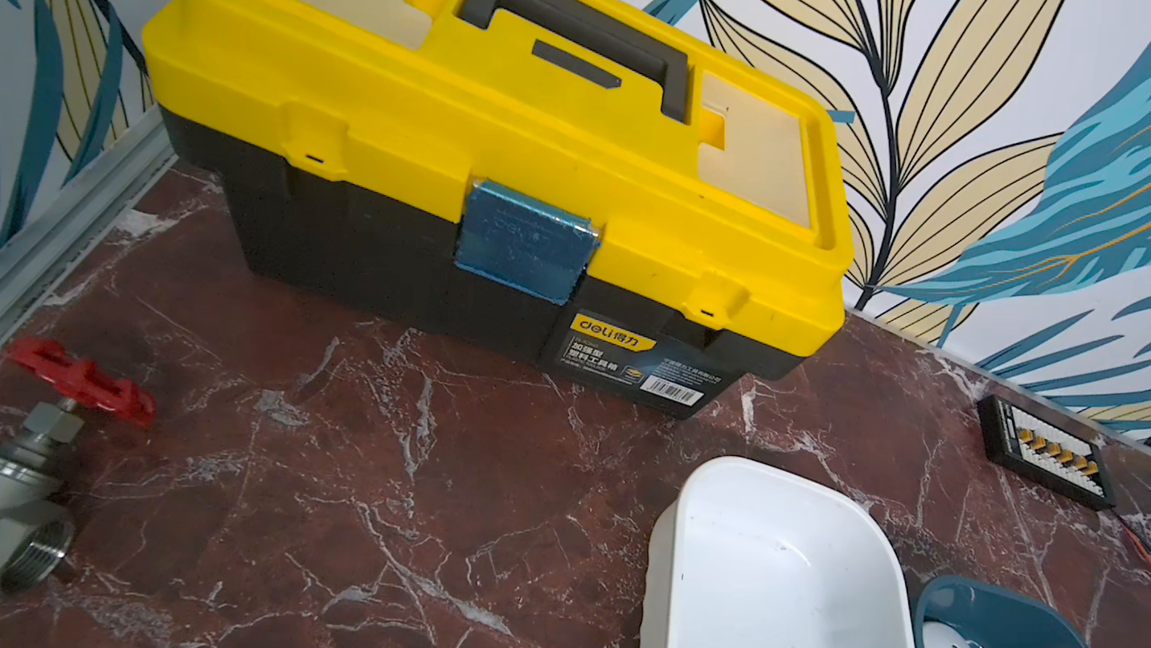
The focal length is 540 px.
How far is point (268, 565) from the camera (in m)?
0.291
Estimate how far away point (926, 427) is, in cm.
52.7
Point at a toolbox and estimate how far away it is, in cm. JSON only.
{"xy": [492, 157], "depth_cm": 24.8}
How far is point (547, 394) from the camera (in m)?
0.396
